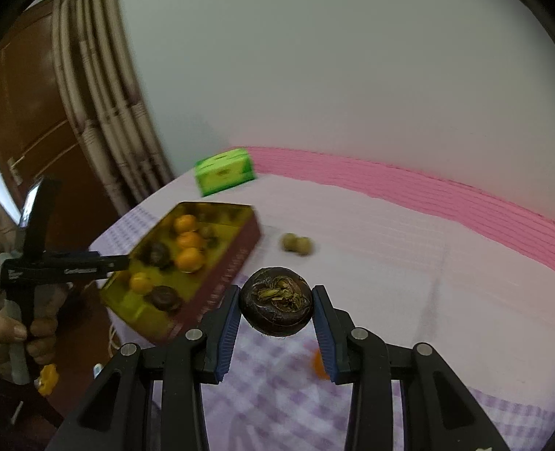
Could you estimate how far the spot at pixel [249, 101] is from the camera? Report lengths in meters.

0.605 m

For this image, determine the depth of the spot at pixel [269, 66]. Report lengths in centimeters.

48.7 cm

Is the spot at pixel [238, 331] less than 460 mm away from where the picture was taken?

Yes

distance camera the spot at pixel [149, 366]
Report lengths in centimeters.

5.9 cm

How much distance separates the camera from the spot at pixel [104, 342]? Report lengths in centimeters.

75.3 cm

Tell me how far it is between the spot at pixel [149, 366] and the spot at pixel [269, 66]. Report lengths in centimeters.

63.8 cm

